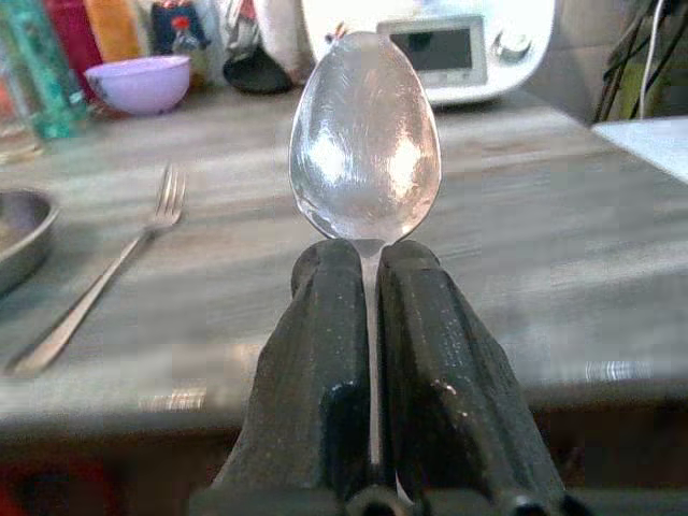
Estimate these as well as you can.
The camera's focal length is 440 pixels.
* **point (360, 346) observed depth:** 2.5 in
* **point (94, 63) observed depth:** 25.6 in
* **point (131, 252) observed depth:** 11.1 in
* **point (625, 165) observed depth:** 12.6 in
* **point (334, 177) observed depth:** 4.9 in
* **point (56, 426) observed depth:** 7.2 in
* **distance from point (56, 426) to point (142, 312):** 2.4 in
